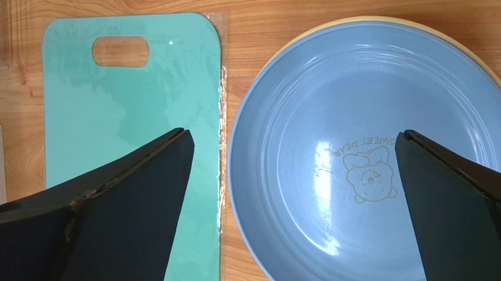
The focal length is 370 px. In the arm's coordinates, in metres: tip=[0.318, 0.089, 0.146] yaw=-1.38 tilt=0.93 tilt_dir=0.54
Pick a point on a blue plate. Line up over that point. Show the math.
Blue plate: pixel (379, 146)
Spot straight below the gripper: (365, 113)
Offset right in the image ≈ 0.010 m
Offset up in the image ≈ -0.022 m
Image right, in the arm's axes = (cos(yaw), sin(yaw)) = (cos(-1.38), sin(-1.38)) = (0.190, -0.982)
Image up, in the arm's axes = (-sin(yaw), cos(yaw)) = (0.982, 0.190)
Move = offset right * image right + offset up * image up = 0.010 * (0.190, -0.982) + (-0.022) * (0.982, 0.190) = (-0.020, -0.014) m
Goal = tip + move = (0.318, 0.089) + (-0.020, -0.014) = (0.298, 0.075) m
Distance to move = sqrt((-0.020)^2 + (-0.014)^2) = 0.024 m
Lined up to begin with (within 0.02 m)? 0.024 >= 0.02, so no
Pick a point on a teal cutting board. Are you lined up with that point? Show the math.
Teal cutting board: pixel (132, 138)
Spot straight below the gripper: (365, 113)
Offset right in the image ≈ -0.241 m
Offset up in the image ≈ -0.033 m
Image right, in the arm's axes = (cos(yaw), sin(yaw)) = (cos(-1.38), sin(-1.38)) = (0.190, -0.982)
Image up, in the arm's axes = (-sin(yaw), cos(yaw)) = (0.982, 0.190)
Move = offset right * image right + offset up * image up = -0.241 * (0.190, -0.982) + (-0.033) * (0.982, 0.190) = (-0.078, 0.230) m
Goal = tip + move = (0.318, 0.089) + (-0.078, 0.230) = (0.240, 0.319) m
Distance to move = sqrt((-0.078)^2 + 0.230^2) = 0.243 m
Lined up (within 0.02 m)? 0.243 >= 0.02, so no
